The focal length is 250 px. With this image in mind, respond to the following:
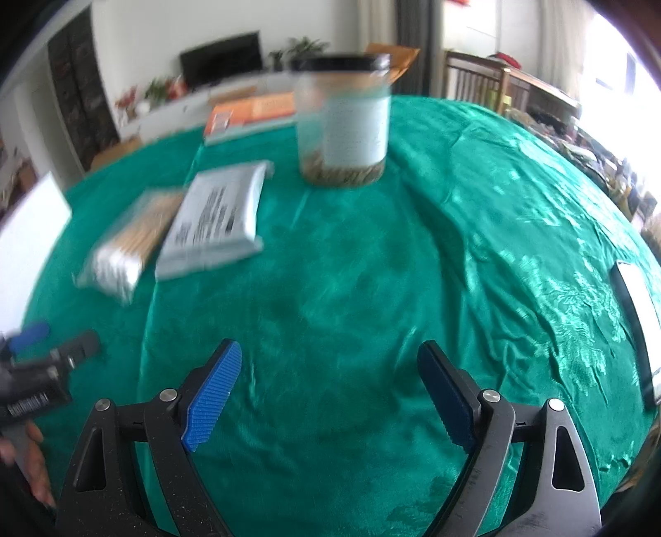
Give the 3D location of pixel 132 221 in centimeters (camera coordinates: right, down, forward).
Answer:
(-17.9, -4.8, 18.1)

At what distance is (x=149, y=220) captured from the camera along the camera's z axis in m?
0.183

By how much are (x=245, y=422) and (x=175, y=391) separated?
51 millimetres

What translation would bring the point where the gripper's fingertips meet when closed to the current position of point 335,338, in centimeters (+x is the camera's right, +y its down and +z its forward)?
(0.3, -0.2, 0.2)

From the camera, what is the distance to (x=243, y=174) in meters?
0.206

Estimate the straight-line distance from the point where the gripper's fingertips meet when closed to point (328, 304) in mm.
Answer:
25

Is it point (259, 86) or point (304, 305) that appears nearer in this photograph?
point (304, 305)

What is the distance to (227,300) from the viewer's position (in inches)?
5.92

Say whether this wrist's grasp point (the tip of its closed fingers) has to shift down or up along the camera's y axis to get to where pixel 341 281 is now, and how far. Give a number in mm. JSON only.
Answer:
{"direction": "up", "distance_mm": 32}

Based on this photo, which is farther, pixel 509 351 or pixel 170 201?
pixel 170 201

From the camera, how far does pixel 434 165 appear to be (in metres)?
0.247

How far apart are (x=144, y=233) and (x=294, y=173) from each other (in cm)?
15.6

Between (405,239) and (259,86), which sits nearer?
(405,239)

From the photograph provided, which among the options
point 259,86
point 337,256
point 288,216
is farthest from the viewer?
point 259,86

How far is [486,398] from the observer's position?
6.3 cm

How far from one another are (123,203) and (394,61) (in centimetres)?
221.2

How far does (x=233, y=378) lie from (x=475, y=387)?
10.0 centimetres

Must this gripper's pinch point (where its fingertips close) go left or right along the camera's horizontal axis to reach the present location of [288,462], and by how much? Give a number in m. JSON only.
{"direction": "left", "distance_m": 0.019}

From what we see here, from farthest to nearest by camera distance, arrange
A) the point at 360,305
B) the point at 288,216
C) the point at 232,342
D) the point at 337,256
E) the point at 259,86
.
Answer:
the point at 259,86, the point at 288,216, the point at 337,256, the point at 360,305, the point at 232,342

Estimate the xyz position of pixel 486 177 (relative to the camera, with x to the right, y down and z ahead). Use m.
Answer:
(0.183, -0.111, 0.237)

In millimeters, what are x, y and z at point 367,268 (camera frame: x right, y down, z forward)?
(26, -3, 160)

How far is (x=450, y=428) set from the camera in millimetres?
68

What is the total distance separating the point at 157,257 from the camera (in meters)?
0.177

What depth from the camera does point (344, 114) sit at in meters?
0.172

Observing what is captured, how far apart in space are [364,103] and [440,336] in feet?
0.566

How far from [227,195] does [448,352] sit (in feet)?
0.638

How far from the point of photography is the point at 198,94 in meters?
1.886
